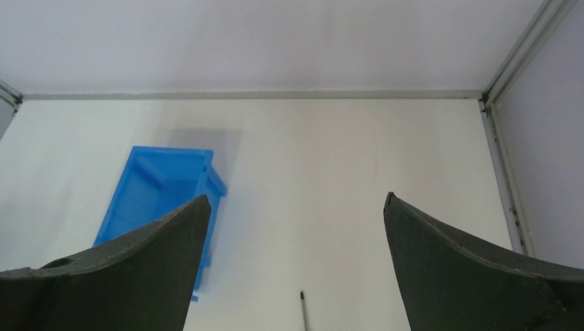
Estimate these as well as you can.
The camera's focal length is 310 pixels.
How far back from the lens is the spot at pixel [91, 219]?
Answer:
624 millimetres
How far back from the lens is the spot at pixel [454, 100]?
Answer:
665 millimetres
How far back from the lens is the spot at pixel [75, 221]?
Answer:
626 millimetres
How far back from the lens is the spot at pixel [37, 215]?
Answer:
643 millimetres
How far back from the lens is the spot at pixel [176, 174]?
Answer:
615 millimetres
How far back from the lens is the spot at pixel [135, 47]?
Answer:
640 millimetres
